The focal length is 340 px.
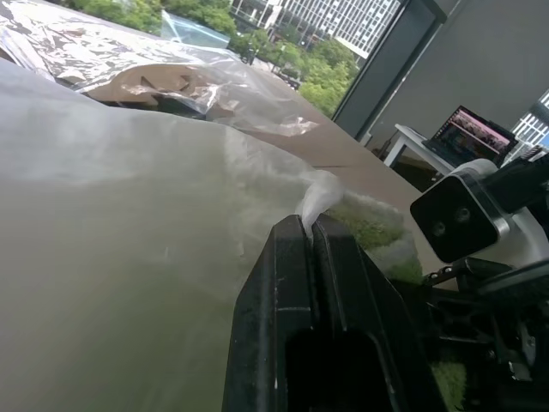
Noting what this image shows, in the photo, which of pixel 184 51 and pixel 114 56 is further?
pixel 184 51

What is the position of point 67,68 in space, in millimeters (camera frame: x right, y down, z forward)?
(-152, -102, 245)

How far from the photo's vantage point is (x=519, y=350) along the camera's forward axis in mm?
111

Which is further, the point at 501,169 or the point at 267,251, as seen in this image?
the point at 501,169

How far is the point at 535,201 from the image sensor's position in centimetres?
13.1

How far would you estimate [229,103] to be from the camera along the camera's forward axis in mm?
377

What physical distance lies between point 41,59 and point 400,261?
0.904 feet

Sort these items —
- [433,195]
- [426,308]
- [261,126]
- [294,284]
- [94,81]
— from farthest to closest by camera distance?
[261,126] → [94,81] → [433,195] → [426,308] → [294,284]

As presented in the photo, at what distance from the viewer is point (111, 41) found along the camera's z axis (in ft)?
1.029

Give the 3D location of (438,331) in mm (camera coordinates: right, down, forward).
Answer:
(54, 41, 111)

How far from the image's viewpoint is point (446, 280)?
0.460 feet

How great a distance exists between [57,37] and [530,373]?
0.367 meters

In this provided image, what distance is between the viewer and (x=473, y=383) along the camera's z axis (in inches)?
4.36

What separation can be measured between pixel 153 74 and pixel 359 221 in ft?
0.870

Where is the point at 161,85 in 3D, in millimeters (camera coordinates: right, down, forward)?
(-101, -109, 300)

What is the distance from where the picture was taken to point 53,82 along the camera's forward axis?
222 mm

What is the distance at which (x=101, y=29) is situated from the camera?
0.327 meters

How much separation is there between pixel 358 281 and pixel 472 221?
0.345ft

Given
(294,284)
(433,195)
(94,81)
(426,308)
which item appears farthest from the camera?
(94,81)

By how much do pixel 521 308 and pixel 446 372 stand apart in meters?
0.034

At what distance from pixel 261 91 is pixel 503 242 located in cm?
36.4

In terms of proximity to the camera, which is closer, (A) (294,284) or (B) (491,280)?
(A) (294,284)

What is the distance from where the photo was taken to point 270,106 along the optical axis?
1.449ft
